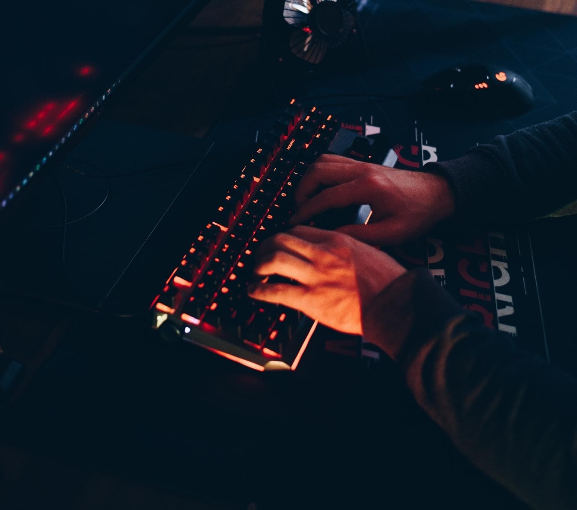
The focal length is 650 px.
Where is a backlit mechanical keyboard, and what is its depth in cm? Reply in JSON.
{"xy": [233, 249], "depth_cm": 67.1}
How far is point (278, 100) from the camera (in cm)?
88.5
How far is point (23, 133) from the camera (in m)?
0.60
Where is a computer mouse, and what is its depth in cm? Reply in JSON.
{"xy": [477, 91], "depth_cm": 85.3}
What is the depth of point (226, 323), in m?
0.63
